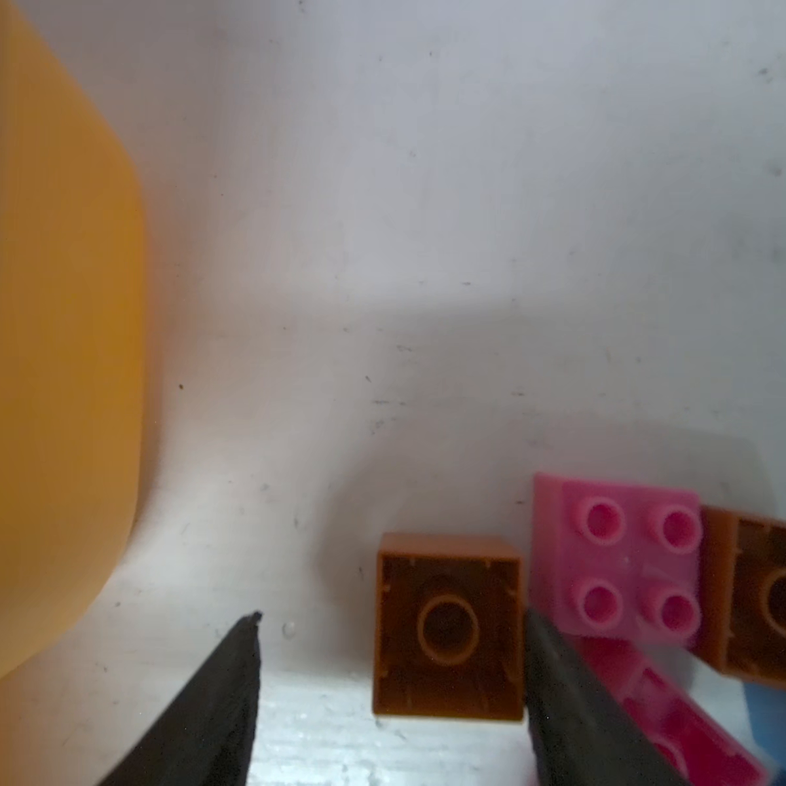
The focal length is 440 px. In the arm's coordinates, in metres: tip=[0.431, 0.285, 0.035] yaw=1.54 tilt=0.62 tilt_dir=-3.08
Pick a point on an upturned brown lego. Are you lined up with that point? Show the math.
Upturned brown lego: pixel (447, 626)
Where the gripper would land, going straight down: (396, 630)
Error right in the picture ≈ 0.012 m
Error up in the picture ≈ 0.000 m
Picture right, in the arm's axes = (cos(yaw), sin(yaw)) = (cos(1.54), sin(1.54)) = (0.031, 1.000)
Picture up, in the arm's axes = (-sin(yaw), cos(yaw)) = (-1.000, 0.031)
Move = error right × picture right + error up × picture up = 0.012 × (0.031, 1.000) + 0.000 × (-1.000, 0.031) = (0.000, 0.012) m
Goal = tip + move = (0.431, 0.285) + (0.000, 0.012) = (0.431, 0.297) m
Length of the move = √(0.000² + 0.012²) = 0.012 m
Lined up (within 0.02 m)? 0.012 < 0.02, so yes
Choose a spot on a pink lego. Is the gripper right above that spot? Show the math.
Pink lego: pixel (617, 557)
Where the gripper would land, going straight down: (396, 630)
Error right in the picture ≈ 0.051 m
Error up in the picture ≈ 0.016 m
Picture right, in the arm's axes = (cos(yaw), sin(yaw)) = (cos(1.54), sin(1.54)) = (0.031, 1.000)
Picture up, in the arm's axes = (-sin(yaw), cos(yaw)) = (-1.000, 0.031)
Move = error right × picture right + error up × picture up = 0.051 × (0.031, 1.000) + 0.016 × (-1.000, 0.031) = (-0.014, 0.051) m
Goal = tip + move = (0.431, 0.285) + (-0.014, 0.051) = (0.417, 0.336) m
Length of the move = √((-0.014)² + 0.051²) = 0.053 m
Lined up (within 0.02 m)? 0.053 ≥ 0.02, so no
